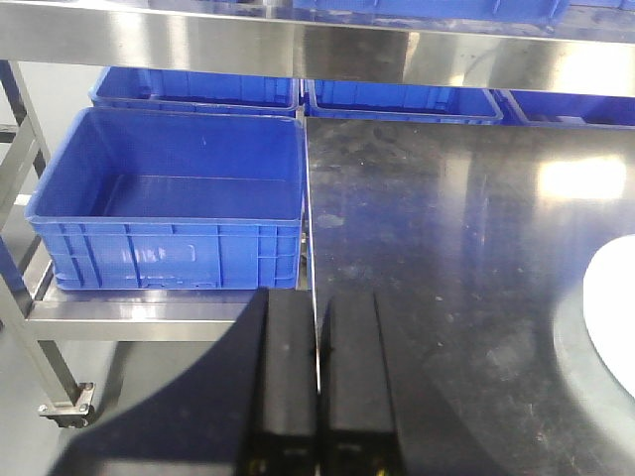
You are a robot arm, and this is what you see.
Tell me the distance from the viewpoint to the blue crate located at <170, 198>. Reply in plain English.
The camera sees the blue crate located at <170, 198> at a depth of 106.8 cm.
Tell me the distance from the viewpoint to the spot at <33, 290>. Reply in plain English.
The camera sees the spot at <33, 290> at a depth of 83.9 cm.
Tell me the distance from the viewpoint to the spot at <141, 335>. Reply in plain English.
The camera sees the spot at <141, 335> at a depth of 84.6 cm.
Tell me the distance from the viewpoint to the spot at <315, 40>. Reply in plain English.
The camera sees the spot at <315, 40> at a depth of 49.2 cm.
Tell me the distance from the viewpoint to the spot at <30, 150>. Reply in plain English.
The camera sees the spot at <30, 150> at a depth of 142.3 cm.
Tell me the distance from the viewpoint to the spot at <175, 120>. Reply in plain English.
The camera sees the spot at <175, 120> at a depth of 103.1 cm.
